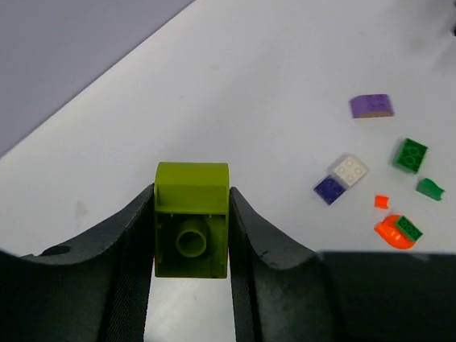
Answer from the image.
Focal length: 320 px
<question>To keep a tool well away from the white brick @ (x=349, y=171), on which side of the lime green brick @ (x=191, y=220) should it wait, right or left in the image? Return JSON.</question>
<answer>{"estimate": "left"}</answer>
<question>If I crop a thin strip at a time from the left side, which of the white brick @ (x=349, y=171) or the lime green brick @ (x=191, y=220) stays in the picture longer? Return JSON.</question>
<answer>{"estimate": "the white brick"}</answer>
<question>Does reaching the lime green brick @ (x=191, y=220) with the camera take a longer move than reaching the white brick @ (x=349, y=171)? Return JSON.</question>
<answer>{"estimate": "no"}</answer>
